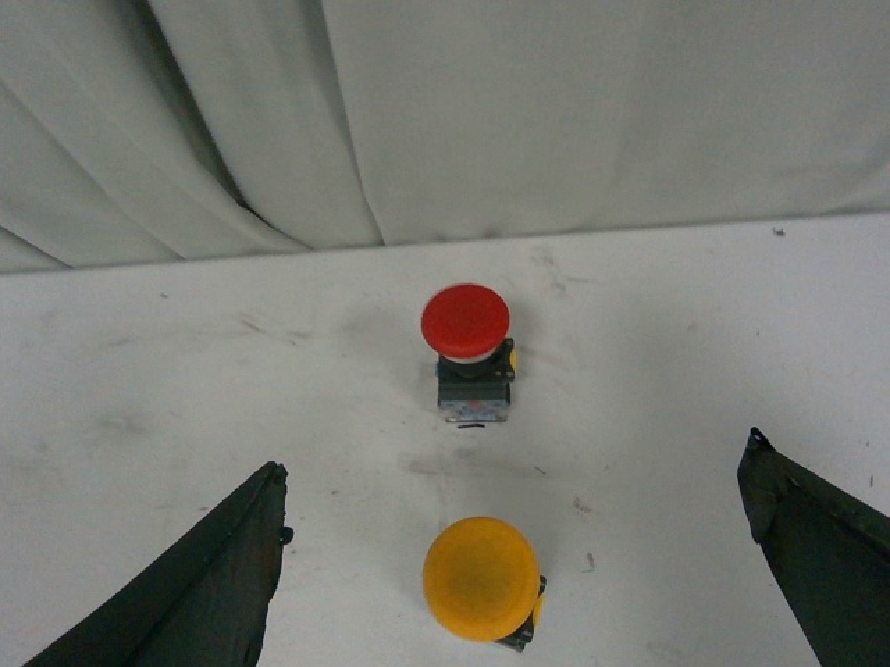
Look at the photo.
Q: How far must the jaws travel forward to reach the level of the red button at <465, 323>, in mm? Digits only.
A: 132
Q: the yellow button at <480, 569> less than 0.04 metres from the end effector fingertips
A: no
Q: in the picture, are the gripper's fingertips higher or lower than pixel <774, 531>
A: higher
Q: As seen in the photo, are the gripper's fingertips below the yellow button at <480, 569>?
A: no
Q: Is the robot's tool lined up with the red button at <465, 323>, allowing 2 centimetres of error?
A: no
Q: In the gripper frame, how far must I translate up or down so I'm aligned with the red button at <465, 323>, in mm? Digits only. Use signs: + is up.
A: -42
